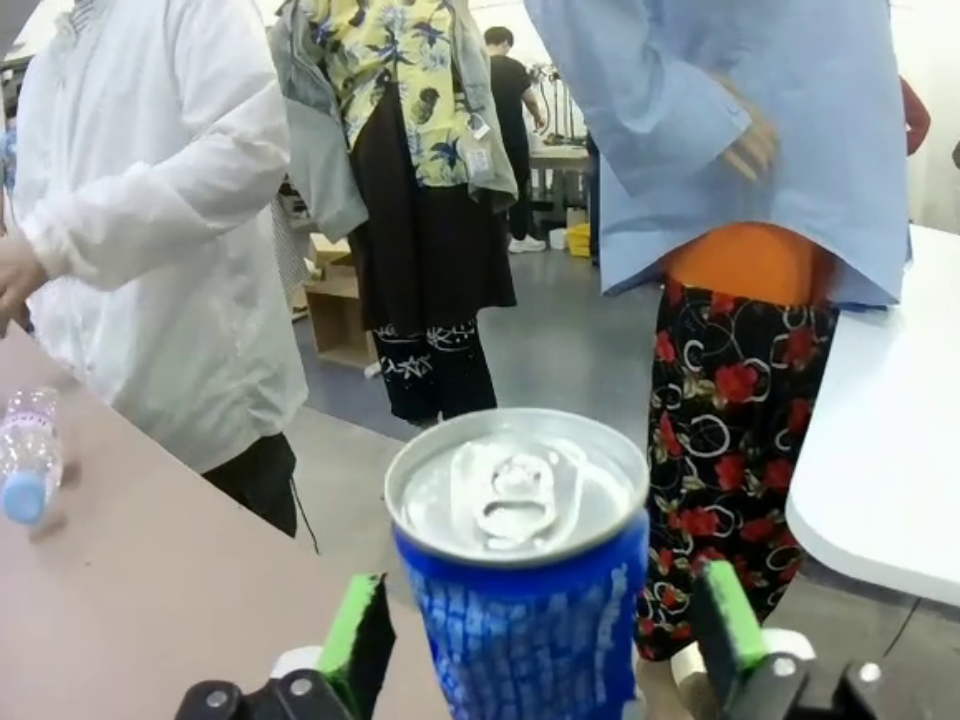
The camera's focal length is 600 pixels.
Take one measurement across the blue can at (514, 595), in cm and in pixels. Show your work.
Real size ≈ 4.4 cm
Edge pixels: (413, 595), (637, 595)
Size in pixels = 637 − 413 = 224 px
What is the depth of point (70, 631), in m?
0.22
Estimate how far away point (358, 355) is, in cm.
258.0
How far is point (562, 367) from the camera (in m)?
2.52
